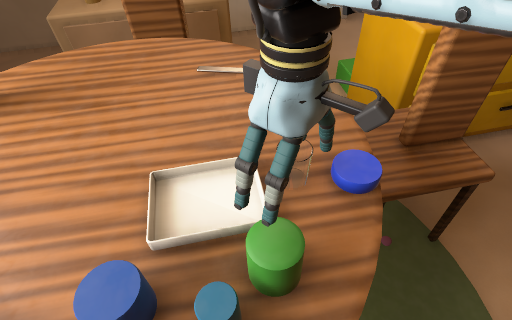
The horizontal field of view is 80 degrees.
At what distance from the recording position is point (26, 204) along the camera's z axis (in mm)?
628

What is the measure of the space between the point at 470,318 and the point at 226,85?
1240mm

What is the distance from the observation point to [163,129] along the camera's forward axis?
780mm

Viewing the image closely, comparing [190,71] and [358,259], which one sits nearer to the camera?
[358,259]

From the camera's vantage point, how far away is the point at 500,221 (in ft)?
4.79

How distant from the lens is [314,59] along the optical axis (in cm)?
23.8

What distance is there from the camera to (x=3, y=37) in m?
2.82

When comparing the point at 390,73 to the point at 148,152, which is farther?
the point at 390,73

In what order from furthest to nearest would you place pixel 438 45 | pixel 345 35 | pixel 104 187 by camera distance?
pixel 345 35 > pixel 438 45 > pixel 104 187

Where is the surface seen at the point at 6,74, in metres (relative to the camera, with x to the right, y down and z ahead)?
(-0.815, -0.279, 1.004)

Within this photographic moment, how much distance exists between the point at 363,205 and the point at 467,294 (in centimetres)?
99.5

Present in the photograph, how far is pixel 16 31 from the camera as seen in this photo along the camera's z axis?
2.81 m

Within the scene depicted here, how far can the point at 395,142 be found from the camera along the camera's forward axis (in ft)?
3.83

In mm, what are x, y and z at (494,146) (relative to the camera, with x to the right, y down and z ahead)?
(1403, -79, 1807)

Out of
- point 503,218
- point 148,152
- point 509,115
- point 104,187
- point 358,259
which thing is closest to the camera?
point 358,259

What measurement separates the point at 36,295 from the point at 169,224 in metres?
0.23

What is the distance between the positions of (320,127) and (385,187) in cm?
75.9

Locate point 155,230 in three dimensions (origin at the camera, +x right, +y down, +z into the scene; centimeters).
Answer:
(-18.6, 13.1, 57.0)

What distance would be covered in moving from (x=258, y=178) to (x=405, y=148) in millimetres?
768

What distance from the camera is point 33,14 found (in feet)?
8.98

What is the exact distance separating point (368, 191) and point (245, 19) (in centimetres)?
276.3

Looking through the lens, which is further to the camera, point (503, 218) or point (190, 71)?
point (503, 218)

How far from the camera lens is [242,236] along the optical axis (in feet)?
1.84
